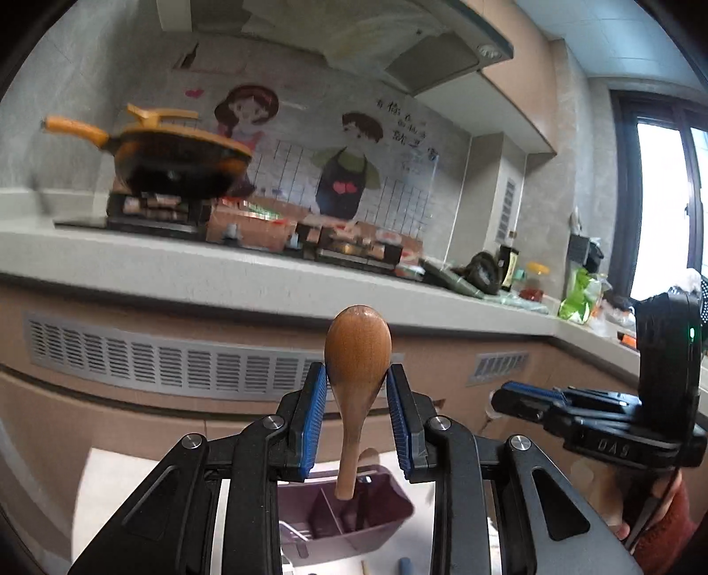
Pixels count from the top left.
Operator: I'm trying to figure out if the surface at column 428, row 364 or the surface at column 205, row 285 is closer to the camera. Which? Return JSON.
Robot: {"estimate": "surface at column 205, row 285"}
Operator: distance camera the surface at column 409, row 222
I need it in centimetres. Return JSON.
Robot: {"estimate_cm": 102.1}
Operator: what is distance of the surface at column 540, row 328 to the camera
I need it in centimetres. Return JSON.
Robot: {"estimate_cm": 57.7}
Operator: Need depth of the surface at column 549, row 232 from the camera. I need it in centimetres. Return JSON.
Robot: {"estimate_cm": 87.3}
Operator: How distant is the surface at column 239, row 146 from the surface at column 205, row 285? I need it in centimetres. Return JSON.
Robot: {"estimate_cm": 30.6}
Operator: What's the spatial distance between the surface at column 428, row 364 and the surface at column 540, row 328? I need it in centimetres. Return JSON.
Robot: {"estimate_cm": 37.0}
